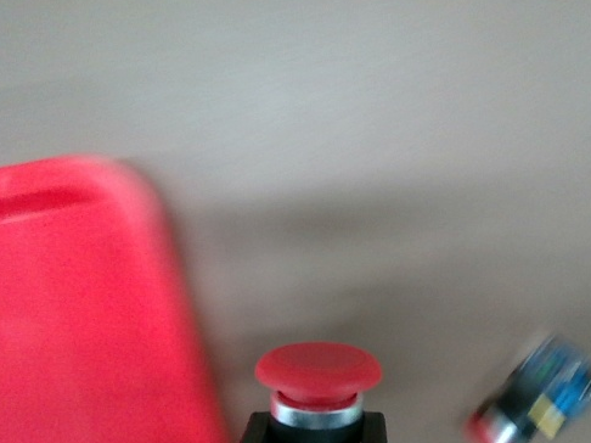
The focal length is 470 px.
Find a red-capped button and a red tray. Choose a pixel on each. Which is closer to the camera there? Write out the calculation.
Red-capped button: at (315, 373), depth ≈ 14.9 cm
Red tray: at (83, 385), depth ≈ 28.2 cm
Comparison: 14.9 < 28.2
Answer: red-capped button
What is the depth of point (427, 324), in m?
0.287
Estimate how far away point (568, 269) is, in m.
0.286
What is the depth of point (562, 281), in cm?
28.7
